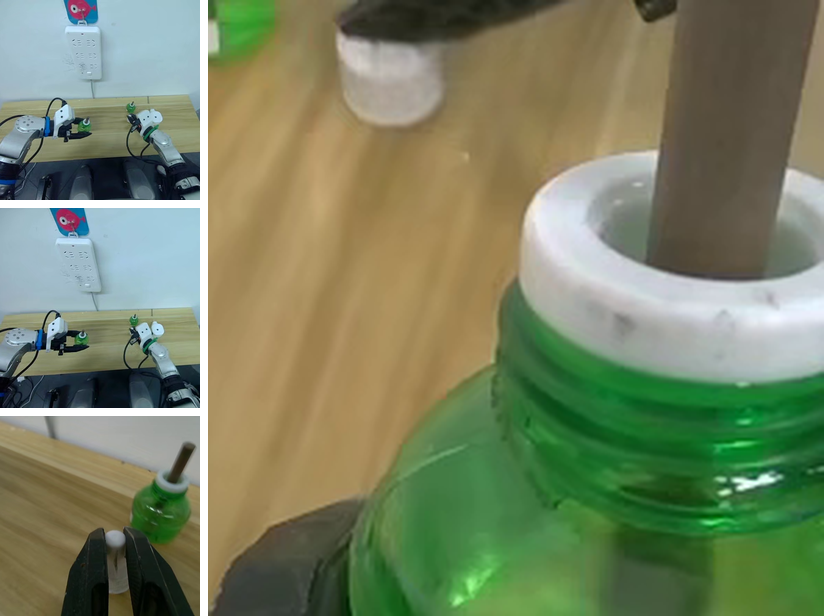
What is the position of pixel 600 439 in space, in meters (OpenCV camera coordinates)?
(0.005, 0.008, 0.062)

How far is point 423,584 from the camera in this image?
0.069m

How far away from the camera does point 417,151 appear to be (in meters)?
0.315

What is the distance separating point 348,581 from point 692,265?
32 mm

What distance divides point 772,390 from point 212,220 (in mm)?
248

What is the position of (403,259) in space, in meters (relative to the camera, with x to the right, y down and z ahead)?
(-0.029, -0.012, 0.292)

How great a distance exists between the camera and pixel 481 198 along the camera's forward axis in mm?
307

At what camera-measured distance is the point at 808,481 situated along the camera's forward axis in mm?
64

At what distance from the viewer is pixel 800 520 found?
2.55 inches

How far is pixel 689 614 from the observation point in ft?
0.209

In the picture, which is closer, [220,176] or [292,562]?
[292,562]

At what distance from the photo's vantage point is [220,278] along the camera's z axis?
0.916ft

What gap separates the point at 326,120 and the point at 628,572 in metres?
0.267

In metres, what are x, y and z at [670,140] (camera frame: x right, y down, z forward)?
(0.009, -0.010, 0.067)

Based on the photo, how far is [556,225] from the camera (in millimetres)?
66

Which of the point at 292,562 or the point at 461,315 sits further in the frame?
the point at 461,315

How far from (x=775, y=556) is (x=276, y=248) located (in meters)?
0.238

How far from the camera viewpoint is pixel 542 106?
1.084 ft

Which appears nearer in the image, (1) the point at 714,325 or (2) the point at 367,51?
(1) the point at 714,325
